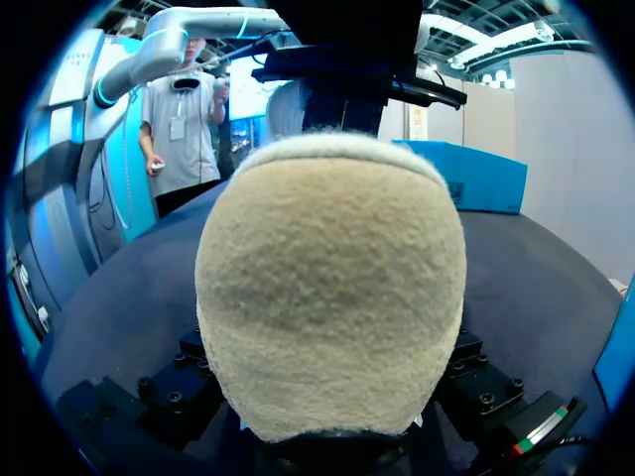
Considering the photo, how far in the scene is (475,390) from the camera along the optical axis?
0.041 m

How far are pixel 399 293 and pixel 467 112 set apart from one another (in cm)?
289.9

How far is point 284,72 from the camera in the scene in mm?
95

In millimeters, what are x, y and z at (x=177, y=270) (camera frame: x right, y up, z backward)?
(-189, -32, -204)

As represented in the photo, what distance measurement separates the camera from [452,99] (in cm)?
8.3

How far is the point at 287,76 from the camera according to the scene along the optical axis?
0.098 meters

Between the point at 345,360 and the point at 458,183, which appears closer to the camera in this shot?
the point at 345,360

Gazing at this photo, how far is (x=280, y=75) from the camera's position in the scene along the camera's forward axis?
0.098 metres

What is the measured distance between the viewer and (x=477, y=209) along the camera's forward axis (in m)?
0.393

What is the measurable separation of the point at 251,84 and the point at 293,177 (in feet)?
6.752

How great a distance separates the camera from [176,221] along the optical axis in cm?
36.0

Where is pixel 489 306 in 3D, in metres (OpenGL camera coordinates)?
(0.147, -0.059, -0.147)

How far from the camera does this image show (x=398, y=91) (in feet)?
0.310

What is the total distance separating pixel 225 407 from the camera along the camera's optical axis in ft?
0.266

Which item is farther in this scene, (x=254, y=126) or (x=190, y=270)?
(x=254, y=126)

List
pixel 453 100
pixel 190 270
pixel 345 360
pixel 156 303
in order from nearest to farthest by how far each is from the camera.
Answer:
pixel 345 360 < pixel 453 100 < pixel 156 303 < pixel 190 270

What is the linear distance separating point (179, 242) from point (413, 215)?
34.6 cm

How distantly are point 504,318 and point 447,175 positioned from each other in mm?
316

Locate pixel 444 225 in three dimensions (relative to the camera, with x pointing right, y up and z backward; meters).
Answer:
(0.029, 0.005, -0.047)

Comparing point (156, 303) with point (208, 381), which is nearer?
point (208, 381)

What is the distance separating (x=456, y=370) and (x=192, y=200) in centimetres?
67.1

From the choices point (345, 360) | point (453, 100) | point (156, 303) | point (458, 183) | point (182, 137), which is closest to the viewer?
point (345, 360)

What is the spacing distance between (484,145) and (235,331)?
2.841 metres
